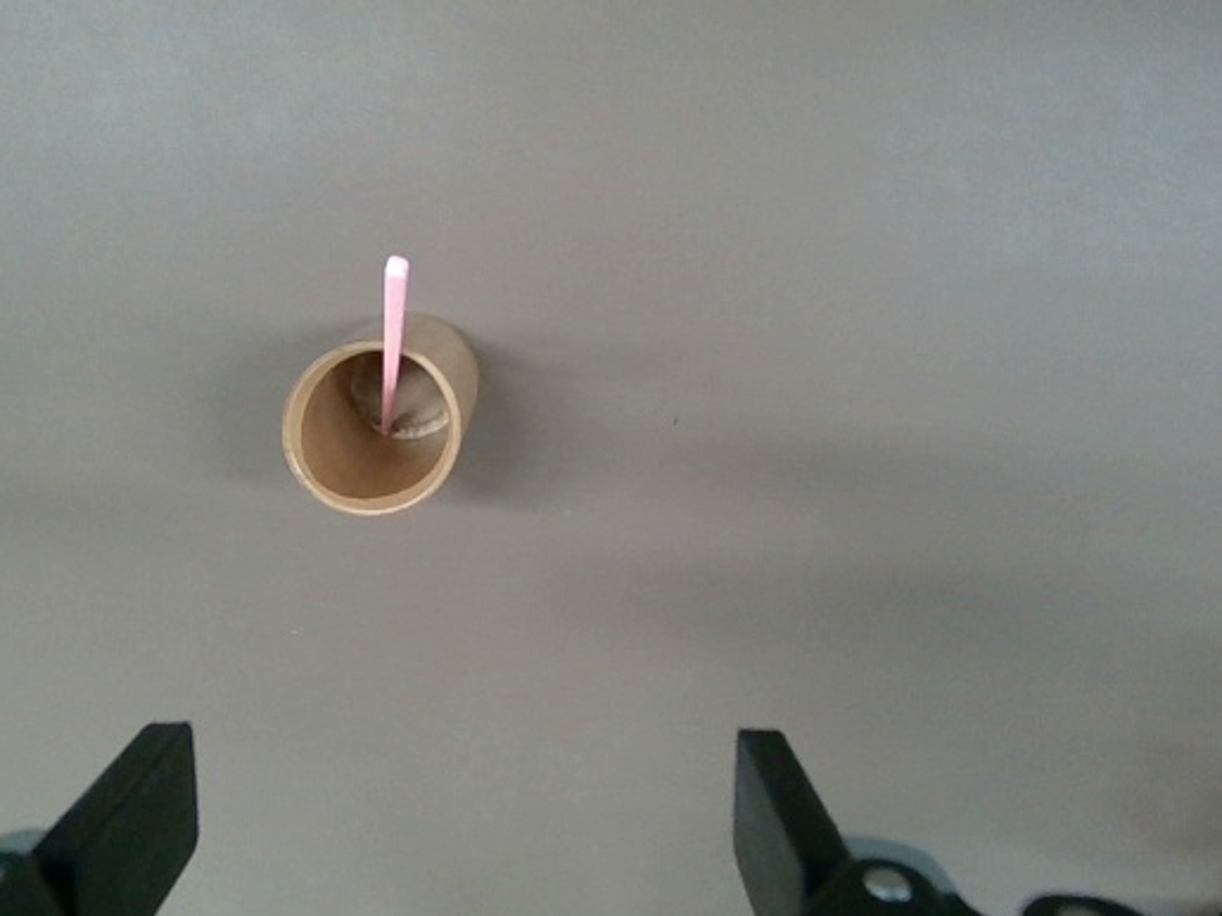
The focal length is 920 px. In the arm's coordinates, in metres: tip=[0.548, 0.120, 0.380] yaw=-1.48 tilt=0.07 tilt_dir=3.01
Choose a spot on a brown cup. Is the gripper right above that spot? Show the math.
Brown cup: at (357, 471)
Going straight down, the gripper lands at: (520, 394)
Error right in the image ≈ -0.085 m
Error up in the image ≈ -0.026 m
Image right, in the arm's axes = (cos(yaw), sin(yaw)) = (cos(-1.48), sin(-1.48)) = (0.091, -0.996)
Image up, in the arm's axes = (-sin(yaw), cos(yaw)) = (0.996, 0.091)
Move = error right · image right + error up · image up = -0.085 · (0.091, -0.996) + (-0.026) · (0.996, 0.091) = (-0.034, 0.082) m
New position = tip + move = (0.548, 0.120) + (-0.034, 0.082) = (0.514, 0.202) m
Length of the move = √((-0.034)² + 0.082²) = 0.089 m
Lined up (within 0.02 m)? 0.089 ≥ 0.02, so no
